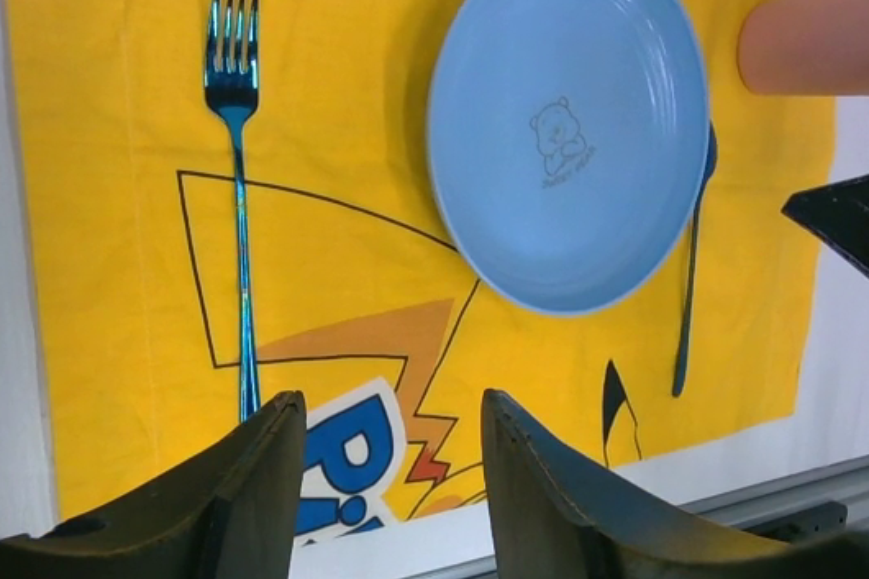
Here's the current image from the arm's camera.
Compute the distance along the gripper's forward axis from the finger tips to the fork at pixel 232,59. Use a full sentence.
Ignoring sideways offset, the fork at pixel 232,59 is ahead of the fingertips along the tool axis by 18.7 centimeters.
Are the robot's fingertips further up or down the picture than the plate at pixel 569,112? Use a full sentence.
In the picture, the robot's fingertips appear further down.
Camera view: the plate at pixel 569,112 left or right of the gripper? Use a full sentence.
The plate at pixel 569,112 is positioned to the gripper's right.
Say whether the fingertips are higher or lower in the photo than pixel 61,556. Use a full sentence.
The fingertips are higher in the photo.
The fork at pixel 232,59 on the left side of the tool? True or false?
true
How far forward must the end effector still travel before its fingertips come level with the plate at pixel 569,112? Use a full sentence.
Along the tool axis, the plate at pixel 569,112 sits beyond the tool tip by 25.0 centimeters.
